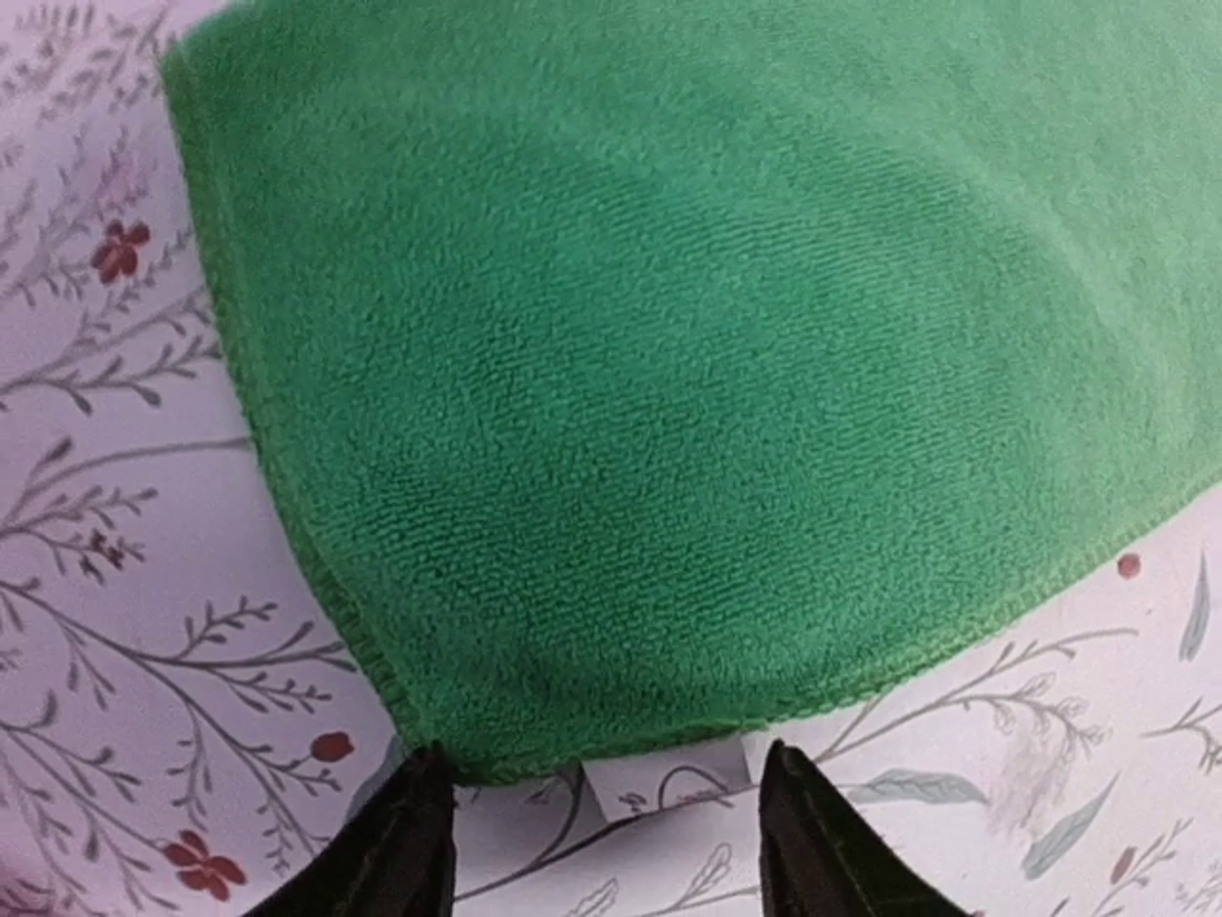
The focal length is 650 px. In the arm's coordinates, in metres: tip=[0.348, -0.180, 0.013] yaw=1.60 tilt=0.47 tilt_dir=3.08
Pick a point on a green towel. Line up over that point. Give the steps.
Green towel: pixel (707, 354)
Where the gripper would land: (605, 762)
Gap right in the image: about 0.015 m
Gap up in the image: about 0.067 m
Image right, in the arm's axes = (cos(yaw), sin(yaw)) = (cos(1.60), sin(1.60)) = (-0.029, 1.000)
Image up, in the arm's axes = (-sin(yaw), cos(yaw)) = (-1.000, -0.029)
Move = gap right * image right + gap up * image up = 0.015 * (-0.029, 1.000) + 0.067 * (-1.000, -0.029) = (-0.067, 0.013) m
New position = tip + move = (0.348, -0.180) + (-0.067, 0.013) = (0.281, -0.167) m
Length of the move = sqrt((-0.067)^2 + 0.013^2) = 0.068 m
Already lined up (within 0.02 m)? 0.068 >= 0.02, so no
